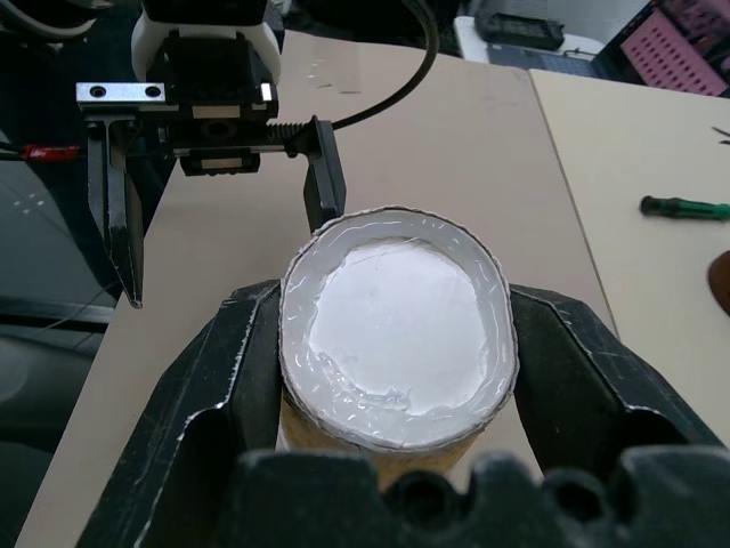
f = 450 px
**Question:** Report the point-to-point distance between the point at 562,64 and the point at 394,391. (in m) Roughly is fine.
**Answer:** 1.15 metres

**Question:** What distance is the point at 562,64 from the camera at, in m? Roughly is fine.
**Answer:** 1.02 metres

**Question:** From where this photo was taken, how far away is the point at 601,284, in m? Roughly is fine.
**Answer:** 0.41 metres

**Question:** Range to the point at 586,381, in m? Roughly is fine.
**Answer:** 0.06 metres

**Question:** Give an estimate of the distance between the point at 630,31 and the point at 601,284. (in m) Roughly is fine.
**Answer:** 0.87 metres

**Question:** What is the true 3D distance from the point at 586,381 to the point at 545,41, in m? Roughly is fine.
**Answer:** 1.15 metres

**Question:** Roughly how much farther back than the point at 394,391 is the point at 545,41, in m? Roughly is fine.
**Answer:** 0.92 metres

